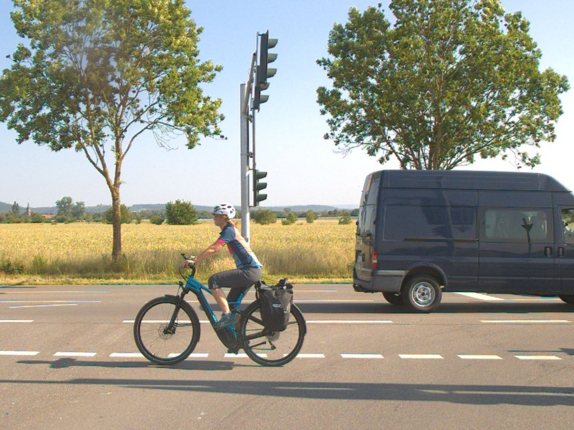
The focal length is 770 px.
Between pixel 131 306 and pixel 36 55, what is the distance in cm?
1831

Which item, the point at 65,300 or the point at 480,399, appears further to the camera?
the point at 65,300

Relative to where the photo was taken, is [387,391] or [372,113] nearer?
[387,391]

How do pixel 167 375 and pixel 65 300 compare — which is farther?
pixel 65 300

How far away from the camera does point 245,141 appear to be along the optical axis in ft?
81.9

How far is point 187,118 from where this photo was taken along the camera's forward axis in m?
33.3

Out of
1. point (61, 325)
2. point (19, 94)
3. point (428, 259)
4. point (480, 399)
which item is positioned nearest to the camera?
point (480, 399)

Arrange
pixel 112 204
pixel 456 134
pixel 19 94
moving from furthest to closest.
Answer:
pixel 456 134 > pixel 112 204 > pixel 19 94

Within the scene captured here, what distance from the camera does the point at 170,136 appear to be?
3221cm

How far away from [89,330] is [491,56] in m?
26.1

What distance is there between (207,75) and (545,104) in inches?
572

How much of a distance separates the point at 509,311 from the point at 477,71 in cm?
2281

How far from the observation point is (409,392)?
23.5 ft

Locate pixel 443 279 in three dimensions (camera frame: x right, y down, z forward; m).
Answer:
(2.91, 1.15, 14.47)

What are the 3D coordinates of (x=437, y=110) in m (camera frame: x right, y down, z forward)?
(6.28, -4.15, 32.66)

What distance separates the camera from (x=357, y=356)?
9127 mm

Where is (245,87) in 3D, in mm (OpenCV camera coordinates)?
(-1364, -3962, 25054)

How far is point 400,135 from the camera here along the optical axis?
1349 inches

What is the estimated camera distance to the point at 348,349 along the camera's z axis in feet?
32.2

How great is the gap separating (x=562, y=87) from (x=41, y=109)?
75.9 feet

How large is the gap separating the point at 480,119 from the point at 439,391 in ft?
90.0

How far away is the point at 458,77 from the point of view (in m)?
35.1

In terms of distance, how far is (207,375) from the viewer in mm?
7858
